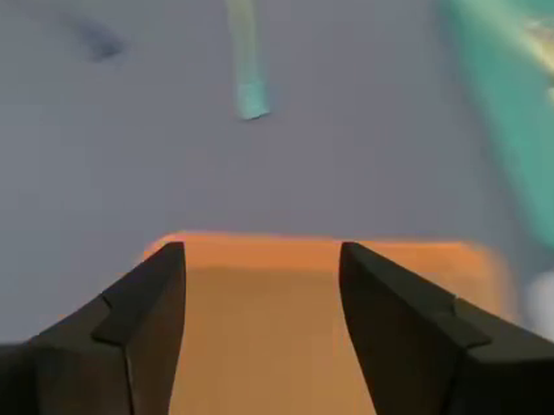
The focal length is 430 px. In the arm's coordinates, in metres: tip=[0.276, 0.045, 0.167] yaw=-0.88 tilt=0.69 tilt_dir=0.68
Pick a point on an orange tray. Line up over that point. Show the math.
Orange tray: pixel (270, 372)
Going straight down, the gripper lands at: (239, 311)
Error right in the picture ≈ 0.019 m
Error up in the picture ≈ -0.037 m
Picture right, in the arm's axes = (cos(yaw), sin(yaw)) = (cos(-0.88), sin(-0.88)) = (0.637, -0.771)
Picture up, in the arm's axes = (-sin(yaw), cos(yaw)) = (0.771, 0.637)
Move = error right × picture right + error up × picture up = 0.019 × (0.637, -0.771) + (-0.037) × (0.771, 0.637) = (-0.016, -0.038) m
Target = tip + move = (0.276, 0.045) + (-0.016, -0.038) = (0.260, 0.007) m
Length of the move = √((-0.016)² + (-0.038)²) = 0.041 m
Lined up already (within 0.02 m)? 0.041 ≥ 0.02, so no
